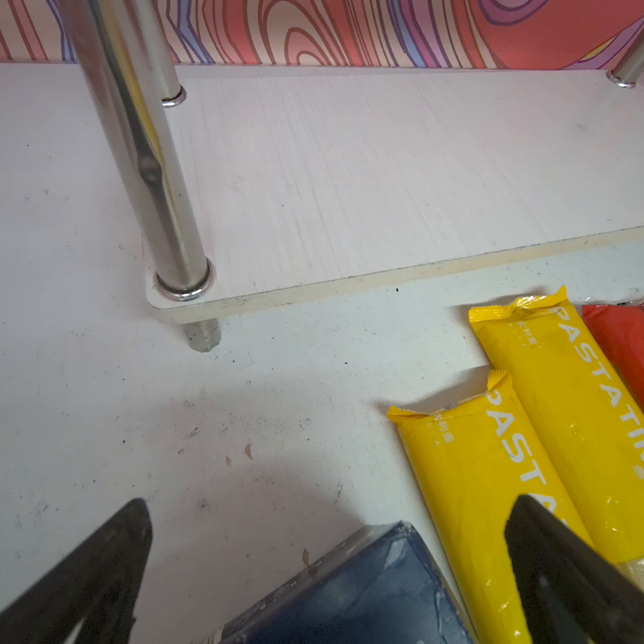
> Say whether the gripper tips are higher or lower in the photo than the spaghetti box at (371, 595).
Higher
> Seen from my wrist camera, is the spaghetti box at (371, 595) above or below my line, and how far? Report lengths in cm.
Down 5.4cm
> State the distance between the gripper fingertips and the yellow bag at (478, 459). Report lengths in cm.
14.6cm
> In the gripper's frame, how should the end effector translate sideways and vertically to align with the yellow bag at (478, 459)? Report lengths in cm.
Right 8.9cm, down 7.4cm
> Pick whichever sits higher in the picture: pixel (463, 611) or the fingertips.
The fingertips
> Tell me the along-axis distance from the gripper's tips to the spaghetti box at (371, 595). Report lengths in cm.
1.2cm
